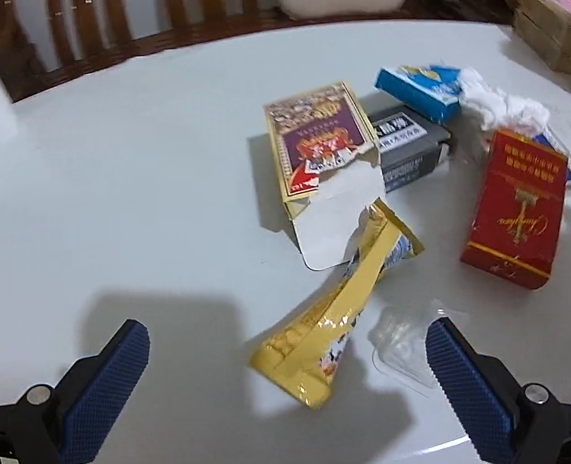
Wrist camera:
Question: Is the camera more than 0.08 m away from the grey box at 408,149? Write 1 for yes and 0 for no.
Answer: 1

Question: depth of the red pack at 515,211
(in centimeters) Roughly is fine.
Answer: 17 cm

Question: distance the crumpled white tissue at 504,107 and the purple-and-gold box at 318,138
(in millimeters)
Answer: 135 mm

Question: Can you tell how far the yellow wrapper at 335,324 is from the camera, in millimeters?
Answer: 148 mm

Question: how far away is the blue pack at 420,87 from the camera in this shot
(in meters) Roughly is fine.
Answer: 0.22 m

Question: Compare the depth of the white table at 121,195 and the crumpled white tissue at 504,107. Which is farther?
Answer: the white table

